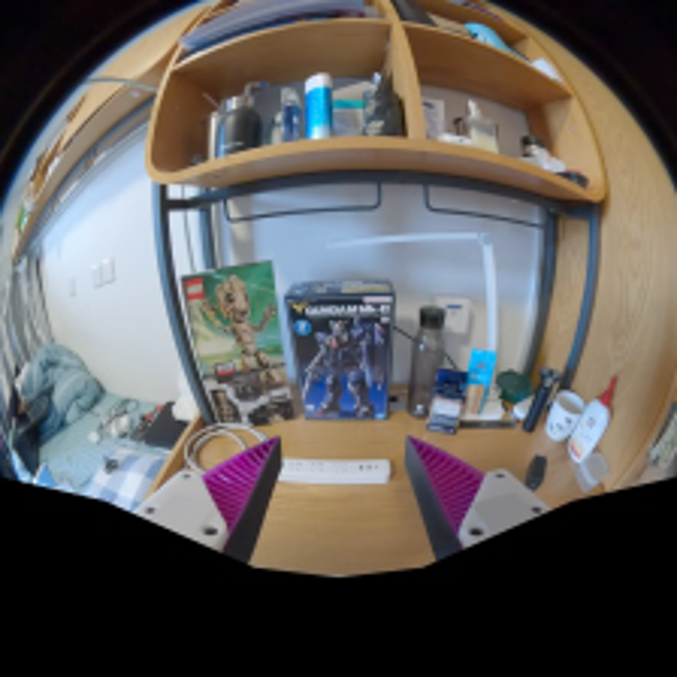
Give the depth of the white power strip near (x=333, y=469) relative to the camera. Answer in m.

About 0.44 metres from the camera.

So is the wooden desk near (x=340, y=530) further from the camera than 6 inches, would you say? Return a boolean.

true

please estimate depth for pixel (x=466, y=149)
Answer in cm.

About 25 centimetres from the camera.

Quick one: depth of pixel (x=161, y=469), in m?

About 0.39 metres from the camera.

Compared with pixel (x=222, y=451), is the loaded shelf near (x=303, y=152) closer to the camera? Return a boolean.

true

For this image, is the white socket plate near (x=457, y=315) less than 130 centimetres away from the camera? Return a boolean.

true

